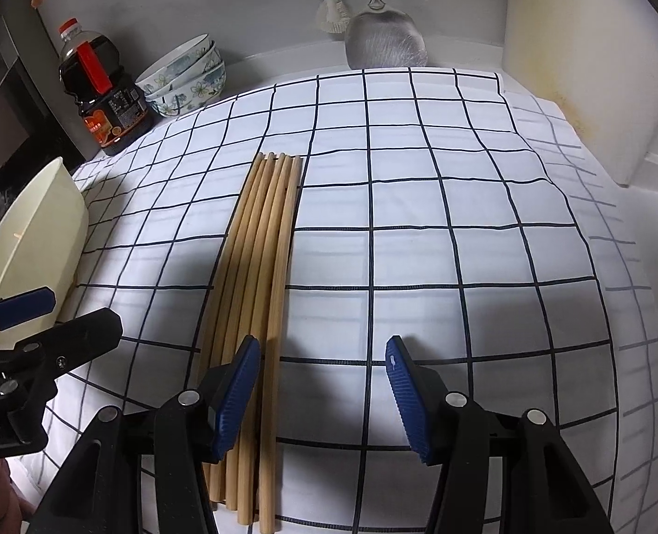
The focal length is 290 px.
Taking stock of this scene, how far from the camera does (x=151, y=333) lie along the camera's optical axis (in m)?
0.148

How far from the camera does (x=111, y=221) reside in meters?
0.226

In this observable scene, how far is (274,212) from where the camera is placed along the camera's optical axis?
0.178 m

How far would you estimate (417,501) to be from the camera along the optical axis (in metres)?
0.084

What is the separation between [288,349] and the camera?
132mm

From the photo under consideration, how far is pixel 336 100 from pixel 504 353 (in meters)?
0.251

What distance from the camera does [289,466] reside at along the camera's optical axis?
101mm

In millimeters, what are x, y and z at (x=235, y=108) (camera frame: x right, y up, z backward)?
(-99, 171, -260)

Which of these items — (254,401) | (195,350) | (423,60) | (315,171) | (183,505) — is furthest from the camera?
(423,60)

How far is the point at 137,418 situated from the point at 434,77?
0.328 metres

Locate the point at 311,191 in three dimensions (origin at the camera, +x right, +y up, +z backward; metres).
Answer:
(-0.012, 0.051, -0.187)

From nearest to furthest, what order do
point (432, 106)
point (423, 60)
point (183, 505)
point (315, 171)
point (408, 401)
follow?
point (183, 505) → point (408, 401) → point (315, 171) → point (432, 106) → point (423, 60)

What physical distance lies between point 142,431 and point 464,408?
0.311ft

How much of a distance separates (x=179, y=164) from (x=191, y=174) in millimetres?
33

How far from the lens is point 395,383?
10.1 cm

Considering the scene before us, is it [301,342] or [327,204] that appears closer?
[301,342]

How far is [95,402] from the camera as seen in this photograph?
0.411 ft

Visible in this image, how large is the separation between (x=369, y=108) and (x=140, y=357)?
26.8 cm

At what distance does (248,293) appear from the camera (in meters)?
0.149

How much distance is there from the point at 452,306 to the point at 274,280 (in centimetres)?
9.3

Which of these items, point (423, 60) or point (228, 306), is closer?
point (228, 306)

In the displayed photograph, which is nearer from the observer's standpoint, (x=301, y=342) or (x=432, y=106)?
(x=301, y=342)

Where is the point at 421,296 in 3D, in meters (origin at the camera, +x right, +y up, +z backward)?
(0.046, -0.014, -0.136)
